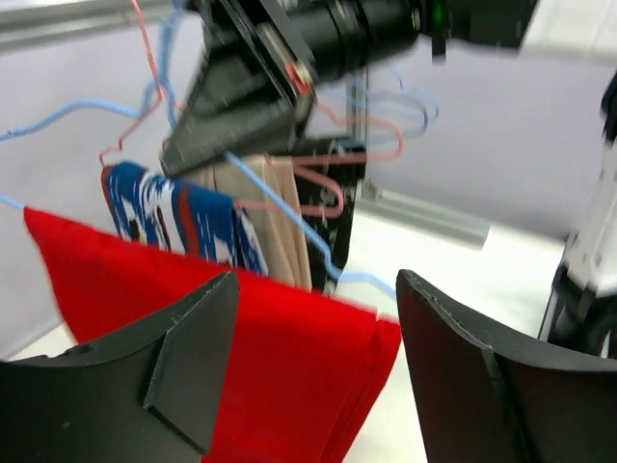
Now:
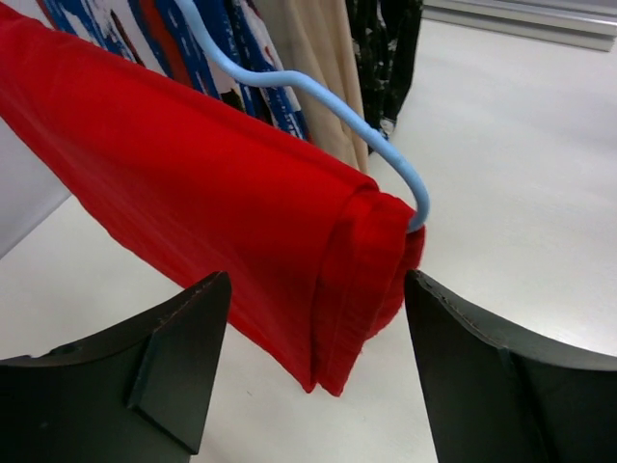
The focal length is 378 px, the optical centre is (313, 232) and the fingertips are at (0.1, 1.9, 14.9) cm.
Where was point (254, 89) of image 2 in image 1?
[240, 260]
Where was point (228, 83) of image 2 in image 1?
[225, 256]
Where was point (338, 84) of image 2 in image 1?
[295, 261]
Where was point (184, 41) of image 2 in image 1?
[202, 231]
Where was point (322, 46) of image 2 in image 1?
[287, 242]
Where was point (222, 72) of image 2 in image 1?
[222, 250]
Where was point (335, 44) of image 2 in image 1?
[295, 239]
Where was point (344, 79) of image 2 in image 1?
[299, 260]
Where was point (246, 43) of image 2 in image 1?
[240, 235]
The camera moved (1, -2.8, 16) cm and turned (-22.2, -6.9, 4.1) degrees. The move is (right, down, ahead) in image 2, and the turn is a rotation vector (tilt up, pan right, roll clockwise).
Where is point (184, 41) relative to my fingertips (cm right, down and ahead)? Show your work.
In image 1: (202, 231)
Lens distortion: small
Without the rotation = (202, 231) rotated by (22.2, 6.9, -4.1) degrees = (239, 86)
Shift in x = 239 − 184 = 55 px
Pixels from centre = 239 − 313 = -74 px
Depth = (focal length × move right − pixels from centre × move ahead) / shift = (378 × 1 − (-74) × 16) / 55 = (378 − (-1184)) / 55 = 1562 / 55 = 28.4 cm
Right of the camera ≈ -9.8 cm
Down from the camera ≈ -14.5 cm
Offset = (right, down, depth) − fingertips = (-9.8, -14.5, 28.4) − (0.1, 1.9, 14.9) = (-9.9, -16.4, 13.5) cm
Between the fingers? no
